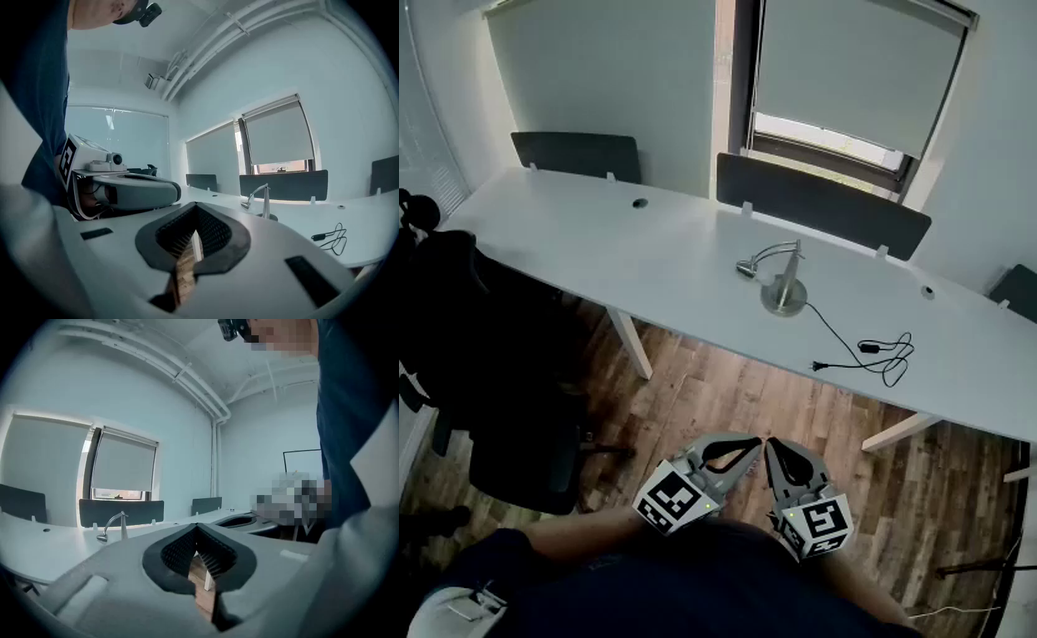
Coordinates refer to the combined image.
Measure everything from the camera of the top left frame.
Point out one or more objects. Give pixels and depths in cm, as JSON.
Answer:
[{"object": "lamp", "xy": [265, 206], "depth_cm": 44.4}]

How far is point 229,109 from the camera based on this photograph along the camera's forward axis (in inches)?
42.63

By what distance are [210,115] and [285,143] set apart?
3.406 feet

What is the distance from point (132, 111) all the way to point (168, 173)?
142.2cm

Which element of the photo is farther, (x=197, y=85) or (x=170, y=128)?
(x=170, y=128)

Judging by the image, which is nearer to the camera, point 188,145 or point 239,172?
point 239,172

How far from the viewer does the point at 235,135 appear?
3.955ft

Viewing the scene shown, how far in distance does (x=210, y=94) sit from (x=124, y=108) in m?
1.58

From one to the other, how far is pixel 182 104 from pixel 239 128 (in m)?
1.46

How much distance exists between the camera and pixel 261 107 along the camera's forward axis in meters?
0.92

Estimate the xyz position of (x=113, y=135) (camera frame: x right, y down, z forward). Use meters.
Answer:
(-1.480, -0.389, 1.263)

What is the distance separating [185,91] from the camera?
6.213 ft

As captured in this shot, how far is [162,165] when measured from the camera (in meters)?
1.78

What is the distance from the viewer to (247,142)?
1.12 meters

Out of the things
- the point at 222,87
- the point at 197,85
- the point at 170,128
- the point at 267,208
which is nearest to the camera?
the point at 267,208

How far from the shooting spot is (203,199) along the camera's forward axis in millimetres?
1043

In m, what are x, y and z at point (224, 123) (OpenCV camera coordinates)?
(0.353, -0.503, 1.306)

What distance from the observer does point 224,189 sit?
4.309ft
